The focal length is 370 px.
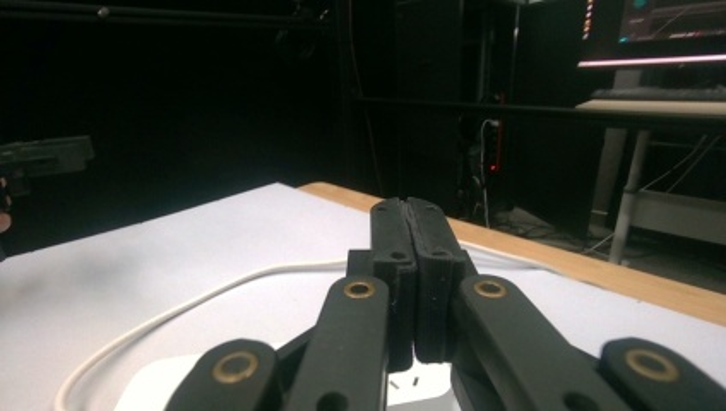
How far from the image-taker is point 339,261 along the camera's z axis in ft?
1.387

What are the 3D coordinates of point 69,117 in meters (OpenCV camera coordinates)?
(-0.585, -0.176, 0.736)

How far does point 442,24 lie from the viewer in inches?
61.05

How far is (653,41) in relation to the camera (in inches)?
50.54

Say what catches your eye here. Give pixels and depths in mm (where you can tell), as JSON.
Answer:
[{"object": "cable", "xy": [209, 297]}, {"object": "strip", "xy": [161, 382], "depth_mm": 235}]

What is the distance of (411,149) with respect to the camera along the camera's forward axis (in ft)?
5.716

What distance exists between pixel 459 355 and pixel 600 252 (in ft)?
6.791

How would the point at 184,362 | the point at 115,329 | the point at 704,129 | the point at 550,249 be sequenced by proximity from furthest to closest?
the point at 704,129, the point at 550,249, the point at 115,329, the point at 184,362

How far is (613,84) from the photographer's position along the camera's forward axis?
1498 millimetres

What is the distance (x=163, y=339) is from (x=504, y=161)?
2.189 metres

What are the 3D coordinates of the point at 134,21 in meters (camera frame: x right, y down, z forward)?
(-0.470, -0.379, 0.761)

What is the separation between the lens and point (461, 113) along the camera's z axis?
120.1cm

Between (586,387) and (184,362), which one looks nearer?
(586,387)

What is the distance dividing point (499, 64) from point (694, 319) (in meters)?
1.994

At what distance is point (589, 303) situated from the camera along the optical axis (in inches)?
13.71

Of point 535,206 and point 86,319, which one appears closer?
point 86,319

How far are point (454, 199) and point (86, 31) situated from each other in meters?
1.479

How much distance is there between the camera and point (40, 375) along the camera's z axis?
0.929ft
